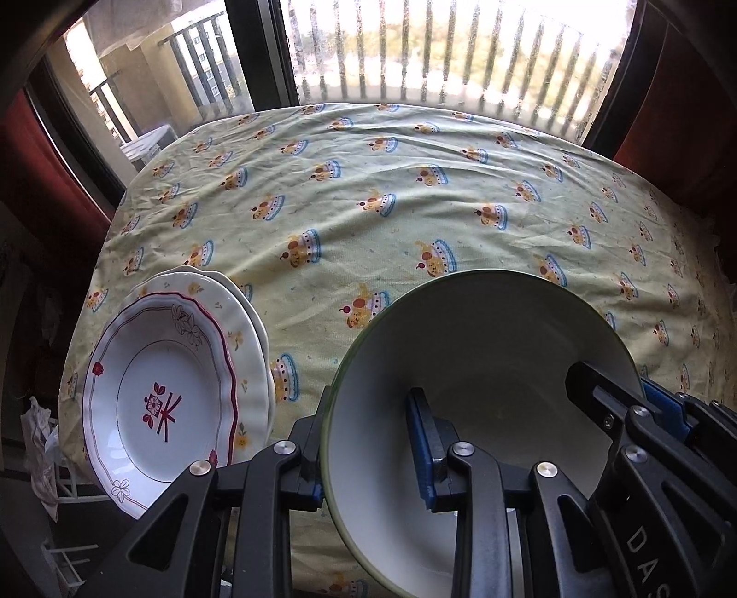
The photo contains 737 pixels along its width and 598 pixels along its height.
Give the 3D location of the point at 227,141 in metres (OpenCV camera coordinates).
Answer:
(-0.222, -0.277, 0.330)

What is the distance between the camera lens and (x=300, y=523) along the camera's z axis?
162mm

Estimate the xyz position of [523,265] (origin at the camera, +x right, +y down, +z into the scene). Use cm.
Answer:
(14.1, -5.2, 23.3)

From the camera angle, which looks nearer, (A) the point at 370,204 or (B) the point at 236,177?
(A) the point at 370,204

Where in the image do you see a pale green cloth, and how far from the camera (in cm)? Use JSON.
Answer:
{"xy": [414, 206], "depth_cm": 25.9}

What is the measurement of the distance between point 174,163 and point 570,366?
1.747 feet

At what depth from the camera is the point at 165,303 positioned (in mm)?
175

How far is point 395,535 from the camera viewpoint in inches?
3.03

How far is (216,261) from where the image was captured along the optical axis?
0.24 metres

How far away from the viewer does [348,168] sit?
0.932 feet

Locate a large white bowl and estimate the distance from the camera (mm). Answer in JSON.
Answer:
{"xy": [488, 349], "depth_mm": 115}

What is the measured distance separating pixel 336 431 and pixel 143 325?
0.671 ft

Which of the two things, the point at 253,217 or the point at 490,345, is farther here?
the point at 253,217

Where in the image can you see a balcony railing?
[437,51]

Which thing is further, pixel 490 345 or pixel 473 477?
pixel 490 345

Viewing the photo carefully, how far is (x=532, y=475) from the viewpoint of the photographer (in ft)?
0.21

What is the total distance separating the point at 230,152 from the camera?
319mm

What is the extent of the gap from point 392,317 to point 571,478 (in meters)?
0.11

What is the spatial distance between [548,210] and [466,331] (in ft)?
0.85

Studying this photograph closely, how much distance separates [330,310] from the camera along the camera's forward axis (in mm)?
220
